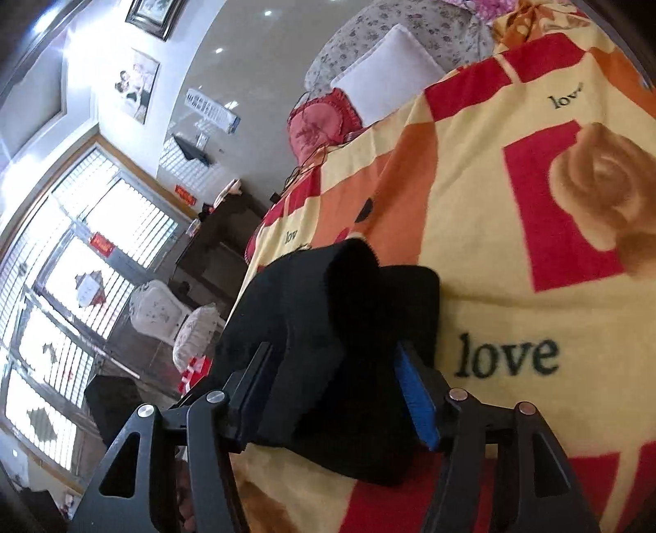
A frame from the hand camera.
Between the surface at (199, 146) and the surface at (178, 237), the one closer to the camera is the surface at (199, 146).
The straight-line distance between the surface at (373, 454) and the surface at (178, 237) is 2.7 m.
The front-to-back separation from the surface at (222, 108) back to the surface at (157, 191) is 0.8 m.
